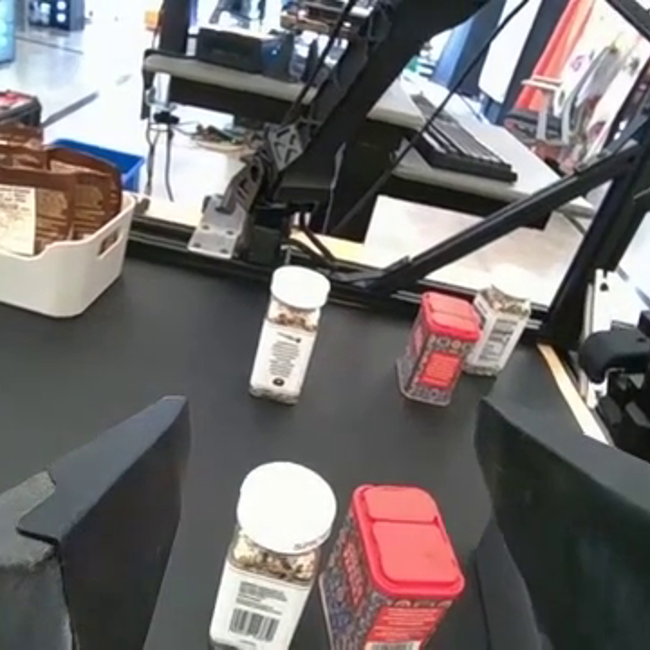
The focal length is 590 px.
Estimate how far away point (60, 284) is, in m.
0.51
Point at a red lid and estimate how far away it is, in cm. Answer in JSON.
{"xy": [414, 571], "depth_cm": 28.1}
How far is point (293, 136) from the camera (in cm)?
56.5
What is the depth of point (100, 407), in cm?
44.7
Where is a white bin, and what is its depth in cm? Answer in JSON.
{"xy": [49, 282], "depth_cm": 50.6}
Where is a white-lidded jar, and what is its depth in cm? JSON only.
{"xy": [298, 298], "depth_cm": 45.0}
